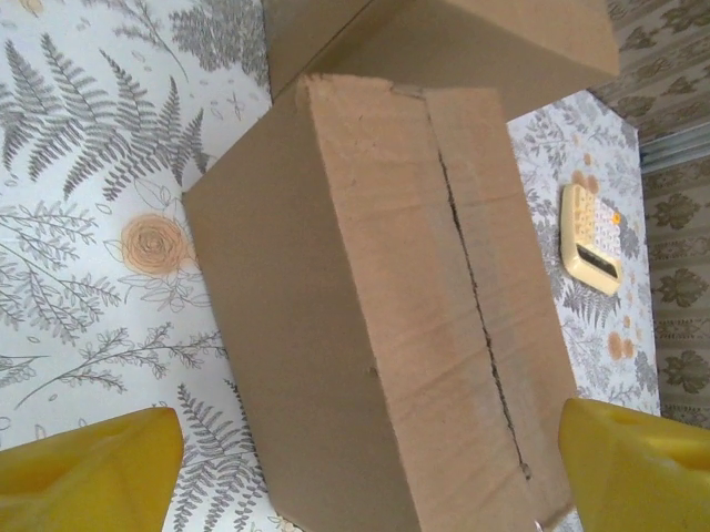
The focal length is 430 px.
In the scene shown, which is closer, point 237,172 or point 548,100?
point 237,172

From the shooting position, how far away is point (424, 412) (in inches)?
6.89

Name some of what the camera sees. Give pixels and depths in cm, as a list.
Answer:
- cream calculator (590, 237): 57.0 cm

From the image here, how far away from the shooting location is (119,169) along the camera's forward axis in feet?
0.902

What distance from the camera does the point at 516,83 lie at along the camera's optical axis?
343mm

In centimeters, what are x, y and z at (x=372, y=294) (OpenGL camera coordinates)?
(0.5, -1.1, -16.9)

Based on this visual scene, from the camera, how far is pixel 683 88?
0.666m

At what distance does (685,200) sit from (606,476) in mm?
895

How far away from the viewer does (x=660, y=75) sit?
0.645 metres

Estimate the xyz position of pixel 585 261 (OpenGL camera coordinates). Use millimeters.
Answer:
(290, 7, -551)

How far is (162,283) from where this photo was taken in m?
0.280

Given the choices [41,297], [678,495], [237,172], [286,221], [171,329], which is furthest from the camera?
[171,329]

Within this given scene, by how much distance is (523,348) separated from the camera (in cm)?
22.2

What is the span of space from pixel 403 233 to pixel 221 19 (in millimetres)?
263

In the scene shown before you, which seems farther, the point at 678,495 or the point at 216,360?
the point at 216,360

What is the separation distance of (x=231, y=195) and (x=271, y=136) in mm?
56

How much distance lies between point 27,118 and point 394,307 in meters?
0.244

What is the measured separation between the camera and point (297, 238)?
0.189 metres
